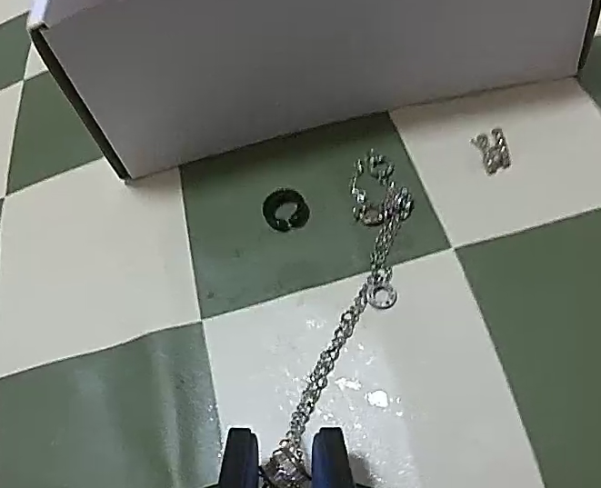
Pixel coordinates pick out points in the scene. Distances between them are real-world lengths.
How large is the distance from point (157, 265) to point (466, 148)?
0.10 metres

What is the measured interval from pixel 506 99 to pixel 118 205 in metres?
0.14

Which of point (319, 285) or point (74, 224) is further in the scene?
point (74, 224)

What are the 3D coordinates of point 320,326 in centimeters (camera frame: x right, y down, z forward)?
(0.5, 2.2, 14.9)

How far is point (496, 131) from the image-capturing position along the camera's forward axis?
175 millimetres

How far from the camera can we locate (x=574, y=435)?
4.78 inches

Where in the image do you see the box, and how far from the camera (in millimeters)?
(320, 43), 158 millimeters

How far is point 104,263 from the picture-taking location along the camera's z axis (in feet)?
0.56

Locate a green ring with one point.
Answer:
(283, 210)

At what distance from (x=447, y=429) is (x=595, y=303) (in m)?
0.06

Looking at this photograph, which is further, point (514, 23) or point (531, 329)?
point (514, 23)

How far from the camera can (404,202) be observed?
0.17 m

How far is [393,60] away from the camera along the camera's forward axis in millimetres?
168

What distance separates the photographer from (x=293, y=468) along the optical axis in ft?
0.42

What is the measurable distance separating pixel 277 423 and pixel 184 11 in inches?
4.38

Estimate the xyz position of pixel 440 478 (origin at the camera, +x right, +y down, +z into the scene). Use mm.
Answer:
(34, 55, 122)

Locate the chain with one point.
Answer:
(338, 335)

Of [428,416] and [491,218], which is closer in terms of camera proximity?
[428,416]

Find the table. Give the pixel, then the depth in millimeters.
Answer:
(366, 391), 137 millimeters

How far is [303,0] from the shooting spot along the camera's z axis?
5.69 inches

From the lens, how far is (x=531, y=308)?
142 mm
